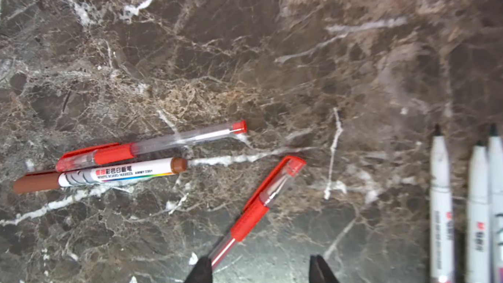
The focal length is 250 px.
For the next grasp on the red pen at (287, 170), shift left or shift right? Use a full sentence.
Compared with the jaws, the red pen at (287, 170) is off to the right.
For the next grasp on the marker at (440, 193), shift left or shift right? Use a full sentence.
Compared with the jaws, the marker at (440, 193) is off to the right.
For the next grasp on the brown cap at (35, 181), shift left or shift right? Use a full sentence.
Compared with the jaws, the brown cap at (35, 181) is off to the left.
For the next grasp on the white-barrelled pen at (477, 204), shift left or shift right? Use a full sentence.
Compared with the jaws, the white-barrelled pen at (477, 204) is off to the right.
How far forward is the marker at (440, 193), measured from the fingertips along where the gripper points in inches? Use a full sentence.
Measured along the approach axis, the fingertips are short of the marker at (440, 193) by 1.7 in.
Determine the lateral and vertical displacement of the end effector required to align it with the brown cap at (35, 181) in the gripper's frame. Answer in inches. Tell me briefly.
Move 6.7 in left and 1.7 in down.
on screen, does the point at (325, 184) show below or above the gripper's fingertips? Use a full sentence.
In the image, the point at (325, 184) is above the gripper's fingertips.
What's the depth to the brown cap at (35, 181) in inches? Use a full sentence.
The range from the camera to the brown cap at (35, 181) is 7.4 in.
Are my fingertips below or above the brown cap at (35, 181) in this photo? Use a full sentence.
In the photo, the fingertips are below the brown cap at (35, 181).
